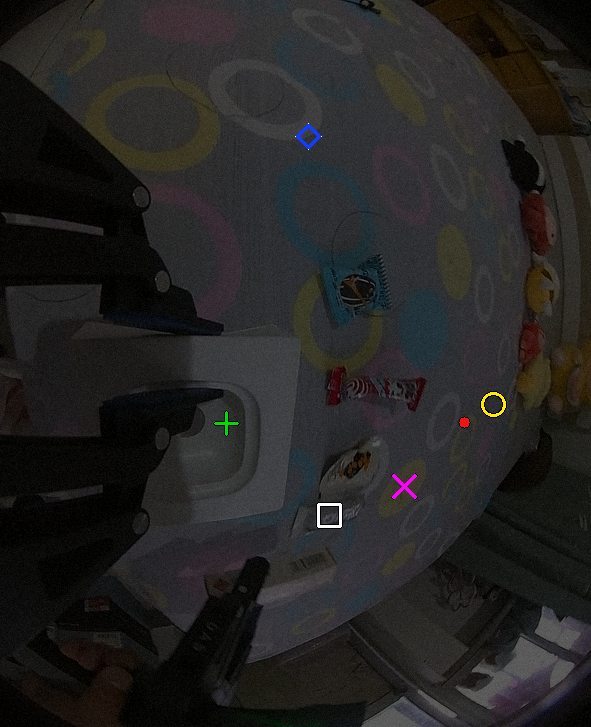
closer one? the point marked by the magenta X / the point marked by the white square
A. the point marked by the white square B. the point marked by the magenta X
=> A.
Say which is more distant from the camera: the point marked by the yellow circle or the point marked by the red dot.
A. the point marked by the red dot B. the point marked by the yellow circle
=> B.
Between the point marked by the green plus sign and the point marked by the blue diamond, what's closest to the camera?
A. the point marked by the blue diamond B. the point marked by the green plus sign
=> B.
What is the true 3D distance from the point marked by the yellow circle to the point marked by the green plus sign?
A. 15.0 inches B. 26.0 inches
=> B.
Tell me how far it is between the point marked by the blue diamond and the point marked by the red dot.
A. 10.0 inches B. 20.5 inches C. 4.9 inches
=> B.
